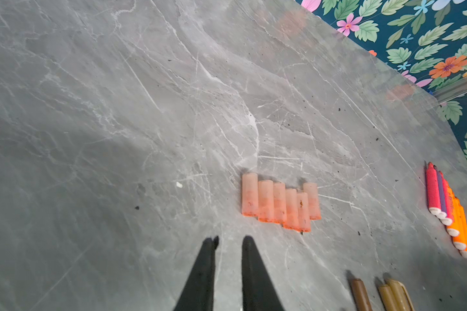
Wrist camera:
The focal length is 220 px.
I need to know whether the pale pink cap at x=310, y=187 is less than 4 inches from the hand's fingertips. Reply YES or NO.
NO
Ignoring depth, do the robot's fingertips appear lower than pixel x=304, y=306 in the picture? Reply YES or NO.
NO
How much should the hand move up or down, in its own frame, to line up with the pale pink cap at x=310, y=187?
down: 3.2 inches
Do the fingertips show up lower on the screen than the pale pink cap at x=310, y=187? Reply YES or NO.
YES
